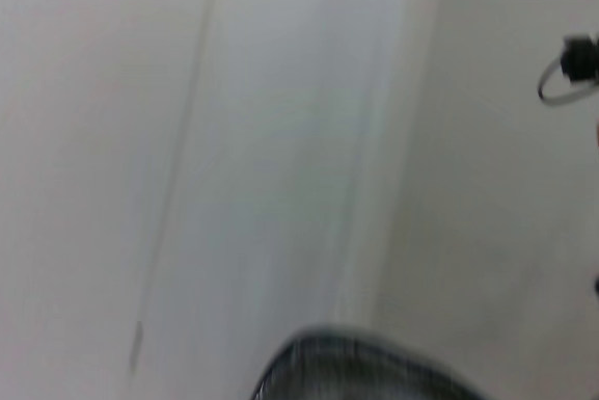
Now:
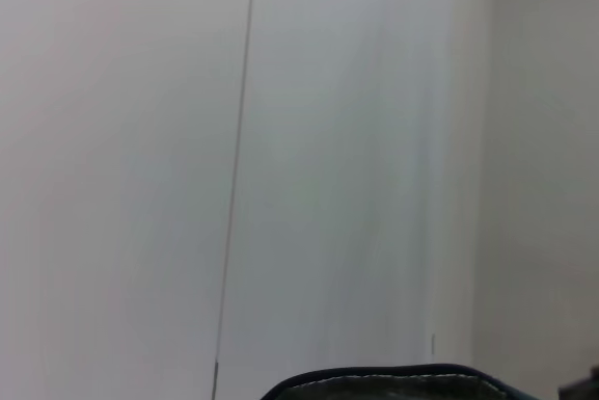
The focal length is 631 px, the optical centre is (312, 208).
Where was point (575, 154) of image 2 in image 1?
[499, 136]
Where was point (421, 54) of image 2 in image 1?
[380, 12]
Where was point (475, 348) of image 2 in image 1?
[373, 307]
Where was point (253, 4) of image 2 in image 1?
out of view
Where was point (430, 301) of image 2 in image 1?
[343, 263]
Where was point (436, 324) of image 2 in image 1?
[344, 284]
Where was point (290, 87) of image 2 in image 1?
[253, 32]
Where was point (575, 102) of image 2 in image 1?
[509, 85]
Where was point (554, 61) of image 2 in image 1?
[497, 41]
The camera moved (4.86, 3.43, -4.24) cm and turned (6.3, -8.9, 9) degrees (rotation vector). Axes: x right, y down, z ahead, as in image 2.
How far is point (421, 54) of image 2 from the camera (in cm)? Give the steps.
Same point in image 1: (380, 12)
Lens distortion: small
With the camera's turn undone = (380, 12) rotated by (-6.3, 8.9, -9) degrees = (451, 66)
Disparity in x = 451 − 421 = 30 px
Pixels from centre = 451 − 312 = 139 px
Depth = (focal length × move right − pixels from centre × move ahead) / disparity = (631 × 4.86 − 139 × (-4.24)) / 30 = (3066.66 − (-589.36)) / 30 = 3656.02 / 30 = 121.9 cm
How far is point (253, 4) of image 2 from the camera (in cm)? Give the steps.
Same point in image 1: out of view, so can't triangulate
Estimated depth ≈ 69.1 cm
